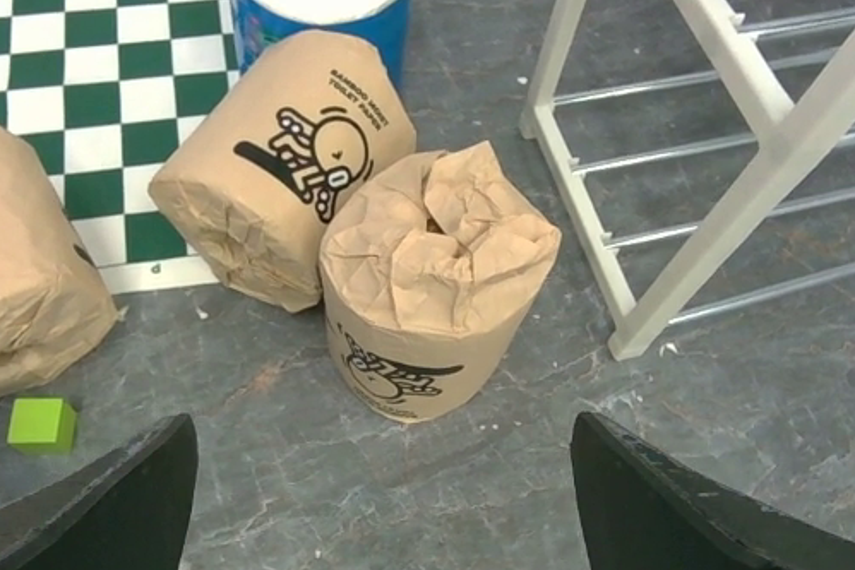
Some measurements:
Query: To slide the small green block at pixel (41, 420) toward the labelled tan roll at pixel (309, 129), which way do I push it, left or right, from the camera's view?
Result: Right.
Query: Turn the picture a quarter turn counterclockwise: would the labelled tan roll be below or above the small green block at pixel (41, 420)?
Result: Above.
Query: Cutting away the image from the bottom up, is the labelled tan roll gone before the small green block at pixel (41, 420)?
Result: No.
